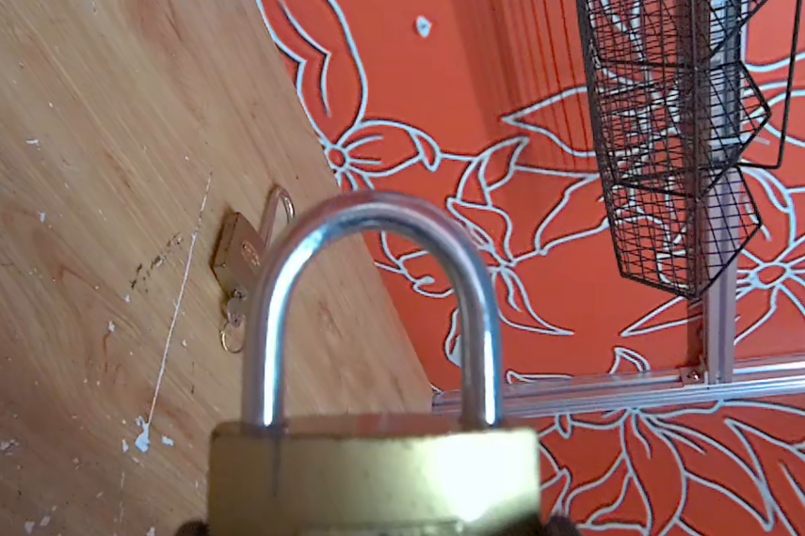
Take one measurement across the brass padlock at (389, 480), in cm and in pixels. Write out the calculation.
Real size: about 4.6 cm
Edges: (209, 477), (539, 484)
Size in pixels = sqrt((539 - 209)^2 + (484 - 477)^2) = 330 px
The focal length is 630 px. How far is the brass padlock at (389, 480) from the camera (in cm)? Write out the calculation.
Distance = focal length * real size / size in pixels = 630 * 4.6 / 330 = 8.8 cm
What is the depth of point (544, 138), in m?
0.67
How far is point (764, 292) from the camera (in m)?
0.77
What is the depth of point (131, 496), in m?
0.32
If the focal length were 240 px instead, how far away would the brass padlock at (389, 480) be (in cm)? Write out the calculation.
Distance = focal length * real size / size in pixels = 240 * 4.6 / 330 = 3.3 cm
